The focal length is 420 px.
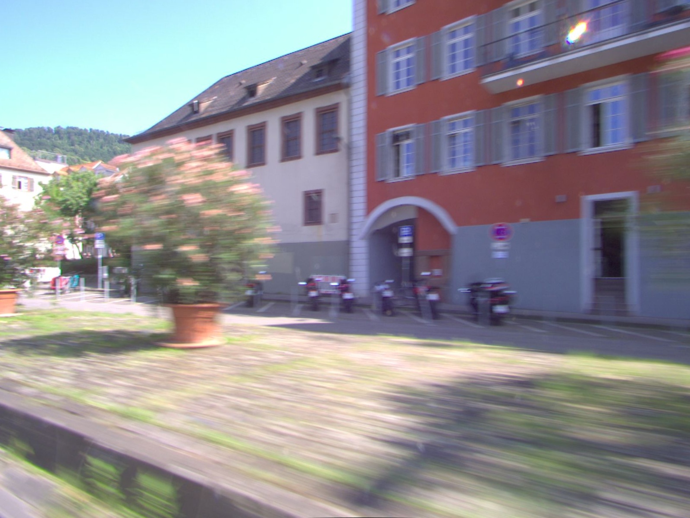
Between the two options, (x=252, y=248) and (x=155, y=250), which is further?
(x=252, y=248)

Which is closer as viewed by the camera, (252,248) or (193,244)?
(193,244)

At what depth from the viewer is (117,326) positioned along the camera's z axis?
795 cm

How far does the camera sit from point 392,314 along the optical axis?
46.8ft

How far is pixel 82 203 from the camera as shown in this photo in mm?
29646

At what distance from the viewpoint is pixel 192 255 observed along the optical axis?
531cm

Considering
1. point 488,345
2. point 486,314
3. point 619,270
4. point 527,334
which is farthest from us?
point 619,270

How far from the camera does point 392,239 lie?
21230 mm

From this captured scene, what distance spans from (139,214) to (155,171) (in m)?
0.62

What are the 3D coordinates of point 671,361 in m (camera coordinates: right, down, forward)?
(5.99, 1.81, 7.53)

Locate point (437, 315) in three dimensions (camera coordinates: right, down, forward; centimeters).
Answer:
(293, 171, 1330)

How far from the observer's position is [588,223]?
14.1 metres

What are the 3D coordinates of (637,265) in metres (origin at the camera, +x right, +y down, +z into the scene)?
(9.29, 0.19, 13.13)

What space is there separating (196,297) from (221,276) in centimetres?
56

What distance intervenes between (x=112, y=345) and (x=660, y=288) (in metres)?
14.6

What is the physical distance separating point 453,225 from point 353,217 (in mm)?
5142

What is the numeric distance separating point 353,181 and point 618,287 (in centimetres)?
1176

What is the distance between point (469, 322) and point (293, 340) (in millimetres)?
7694

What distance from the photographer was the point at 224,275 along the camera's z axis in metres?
6.75

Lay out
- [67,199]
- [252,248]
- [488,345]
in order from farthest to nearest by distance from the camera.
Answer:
1. [67,199]
2. [488,345]
3. [252,248]

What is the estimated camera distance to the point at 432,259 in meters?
18.2

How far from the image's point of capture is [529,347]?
883 cm

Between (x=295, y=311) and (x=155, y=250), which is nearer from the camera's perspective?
(x=155, y=250)
